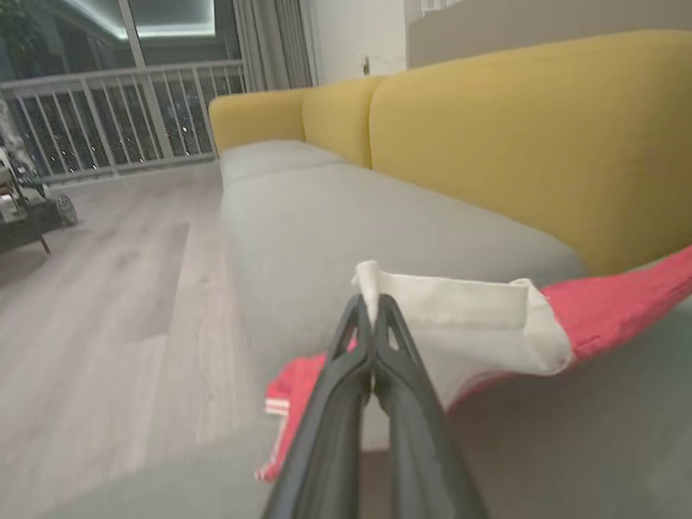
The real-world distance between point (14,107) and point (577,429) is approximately 402.0 cm.
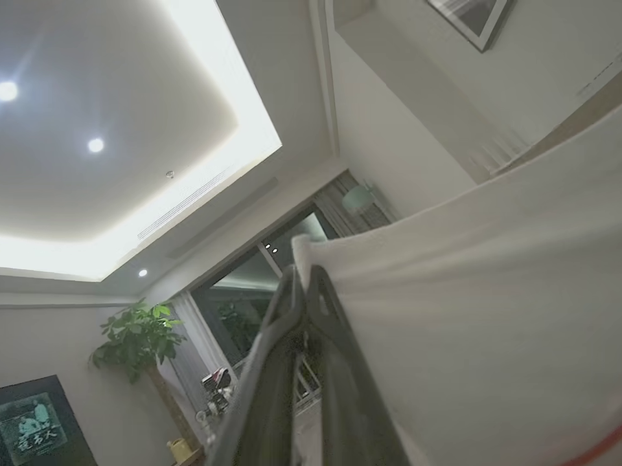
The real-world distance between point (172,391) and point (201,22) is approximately 295.1 cm.
